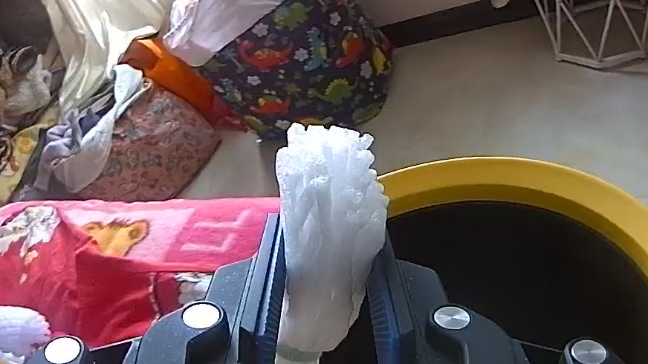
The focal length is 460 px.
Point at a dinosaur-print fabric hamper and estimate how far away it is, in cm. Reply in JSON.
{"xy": [313, 62], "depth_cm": 121.0}
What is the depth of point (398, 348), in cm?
7.4
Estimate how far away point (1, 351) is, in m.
0.314
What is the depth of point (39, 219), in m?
0.573
